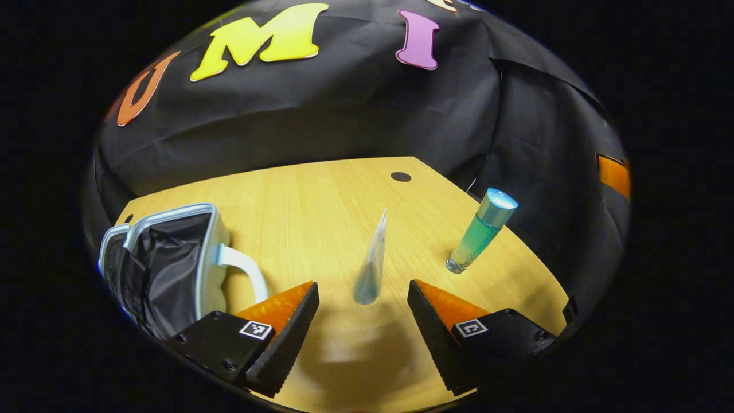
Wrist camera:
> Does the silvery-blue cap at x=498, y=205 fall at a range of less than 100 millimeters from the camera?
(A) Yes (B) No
B
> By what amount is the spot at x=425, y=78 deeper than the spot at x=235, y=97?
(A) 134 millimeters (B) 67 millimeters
A
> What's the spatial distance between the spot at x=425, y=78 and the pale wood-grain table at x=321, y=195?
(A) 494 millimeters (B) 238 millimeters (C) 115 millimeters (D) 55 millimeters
A
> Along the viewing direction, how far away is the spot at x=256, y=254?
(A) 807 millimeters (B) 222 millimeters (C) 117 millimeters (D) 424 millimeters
B
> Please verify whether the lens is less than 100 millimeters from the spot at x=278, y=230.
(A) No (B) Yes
A
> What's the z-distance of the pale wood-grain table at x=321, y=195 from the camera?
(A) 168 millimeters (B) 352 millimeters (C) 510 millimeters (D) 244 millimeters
B
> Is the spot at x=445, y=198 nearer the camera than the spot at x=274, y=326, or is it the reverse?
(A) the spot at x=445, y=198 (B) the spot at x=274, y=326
B
